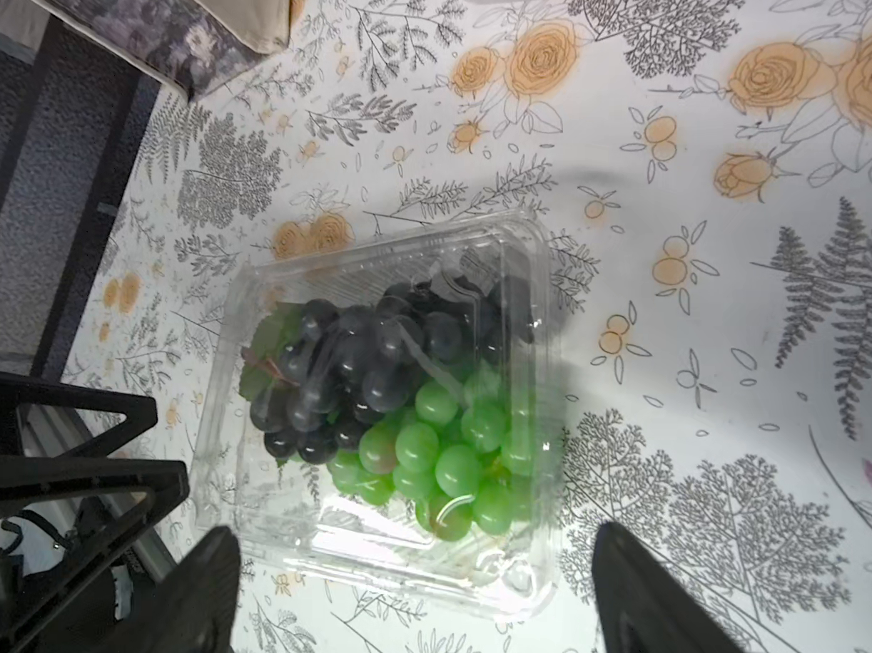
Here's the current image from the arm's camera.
the clamshell @ column 348, row 558 forward separation from fingertips along the gripper's axis: 4.2in.
sideways move to the clamshell @ column 348, row 558: 1.3in left.
